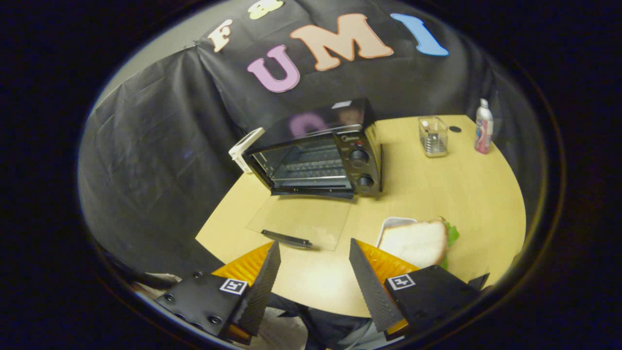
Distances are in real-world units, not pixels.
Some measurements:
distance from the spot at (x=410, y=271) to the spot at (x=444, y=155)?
18.8 inches

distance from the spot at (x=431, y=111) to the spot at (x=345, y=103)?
18.2 inches

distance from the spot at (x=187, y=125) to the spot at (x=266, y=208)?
34.0 inches

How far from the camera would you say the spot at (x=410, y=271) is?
2.9 inches

